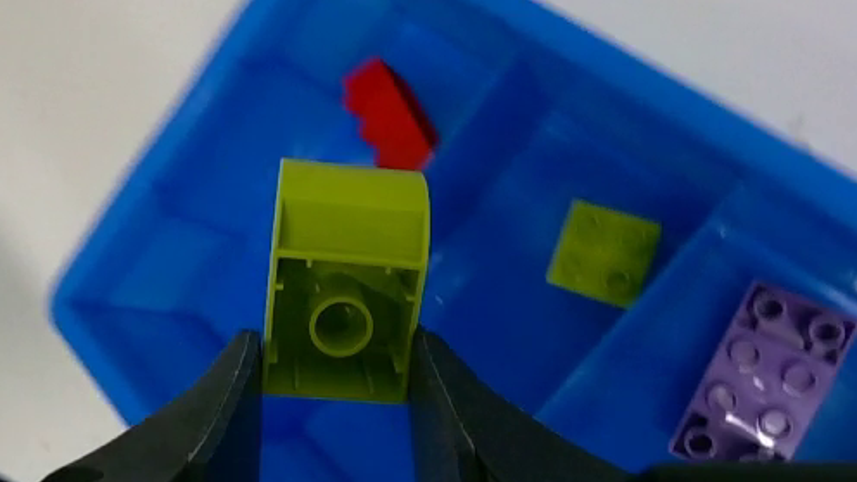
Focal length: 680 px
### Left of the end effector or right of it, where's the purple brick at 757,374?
right

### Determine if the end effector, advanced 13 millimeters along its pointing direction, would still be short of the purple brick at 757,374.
yep

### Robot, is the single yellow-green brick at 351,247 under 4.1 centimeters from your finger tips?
yep

